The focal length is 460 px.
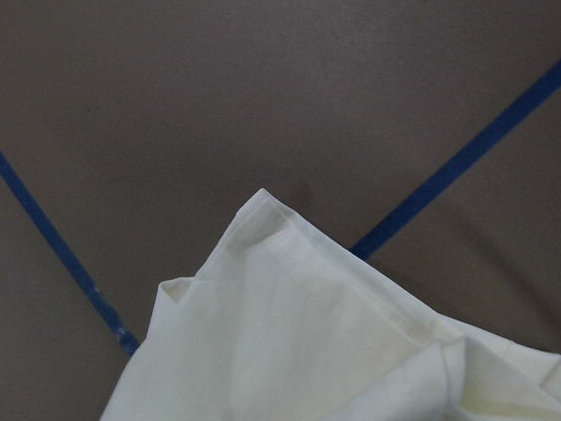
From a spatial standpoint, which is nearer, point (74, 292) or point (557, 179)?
point (557, 179)

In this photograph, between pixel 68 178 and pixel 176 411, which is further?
pixel 68 178

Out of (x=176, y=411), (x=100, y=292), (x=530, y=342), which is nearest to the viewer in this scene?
(x=530, y=342)

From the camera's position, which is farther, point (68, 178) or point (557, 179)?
point (68, 178)

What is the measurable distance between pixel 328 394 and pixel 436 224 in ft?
0.343

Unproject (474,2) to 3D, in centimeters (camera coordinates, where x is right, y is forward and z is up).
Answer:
(10.3, 24.0, 11.0)

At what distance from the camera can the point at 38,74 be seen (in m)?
0.320

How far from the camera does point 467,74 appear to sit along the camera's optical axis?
0.238 meters

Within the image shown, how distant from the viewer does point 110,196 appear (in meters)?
0.295

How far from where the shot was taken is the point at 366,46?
255 mm

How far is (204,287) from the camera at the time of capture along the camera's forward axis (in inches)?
10.39

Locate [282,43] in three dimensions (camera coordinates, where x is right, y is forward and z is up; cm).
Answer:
(0.2, 27.0, 9.8)

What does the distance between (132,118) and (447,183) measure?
0.638 feet

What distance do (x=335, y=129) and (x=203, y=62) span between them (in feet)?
0.310

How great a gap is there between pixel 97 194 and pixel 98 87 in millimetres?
71

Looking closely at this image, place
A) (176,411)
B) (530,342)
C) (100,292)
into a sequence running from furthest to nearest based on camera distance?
(100,292), (176,411), (530,342)

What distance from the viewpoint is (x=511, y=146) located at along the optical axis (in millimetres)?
228

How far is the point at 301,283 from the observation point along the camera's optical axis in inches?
9.68

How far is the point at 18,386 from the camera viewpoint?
305 millimetres

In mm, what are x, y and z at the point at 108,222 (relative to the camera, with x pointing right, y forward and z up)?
(-108, 294, -8)

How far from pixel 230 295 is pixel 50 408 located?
0.146 meters

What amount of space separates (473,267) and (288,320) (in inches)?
3.92

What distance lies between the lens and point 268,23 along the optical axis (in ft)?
0.898
